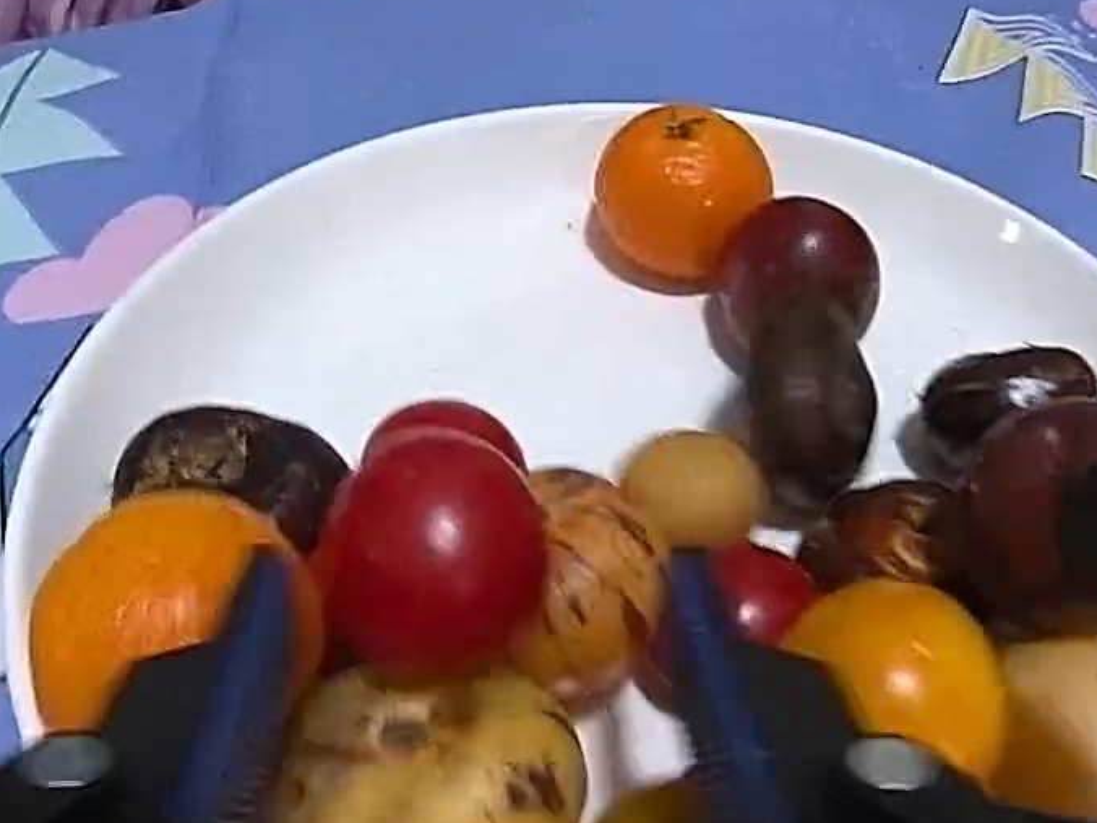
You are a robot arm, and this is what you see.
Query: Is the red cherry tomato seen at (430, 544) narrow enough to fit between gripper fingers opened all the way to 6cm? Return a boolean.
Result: True
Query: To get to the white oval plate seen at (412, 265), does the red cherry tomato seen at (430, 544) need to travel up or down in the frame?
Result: Up.
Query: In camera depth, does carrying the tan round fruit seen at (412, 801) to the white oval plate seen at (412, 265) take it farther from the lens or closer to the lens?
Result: Farther.
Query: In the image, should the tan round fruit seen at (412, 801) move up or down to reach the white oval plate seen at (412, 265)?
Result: Up.
